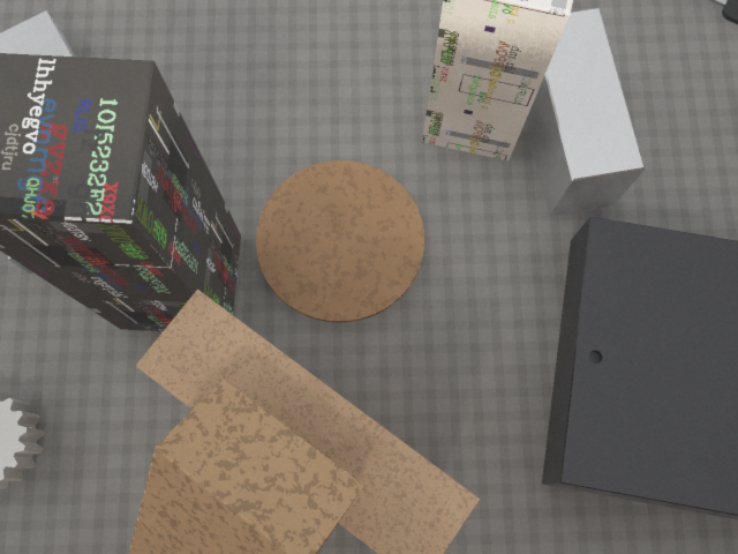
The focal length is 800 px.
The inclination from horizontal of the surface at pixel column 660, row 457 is 0 degrees.
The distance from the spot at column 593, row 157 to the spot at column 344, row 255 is 136 millimeters.
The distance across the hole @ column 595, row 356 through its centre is 6 millimeters.
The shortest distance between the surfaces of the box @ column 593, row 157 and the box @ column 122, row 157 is 167 millimeters.
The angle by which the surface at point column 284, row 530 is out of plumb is 58 degrees.
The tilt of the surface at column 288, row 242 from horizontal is 0 degrees.
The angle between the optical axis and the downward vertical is 15 degrees.
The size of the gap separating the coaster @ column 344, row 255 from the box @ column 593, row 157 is 69 millimeters.
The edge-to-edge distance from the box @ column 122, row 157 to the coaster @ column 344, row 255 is 9 millimeters.
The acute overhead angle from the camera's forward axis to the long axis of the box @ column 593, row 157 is 10 degrees.
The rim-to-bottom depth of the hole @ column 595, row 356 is 4 millimeters.
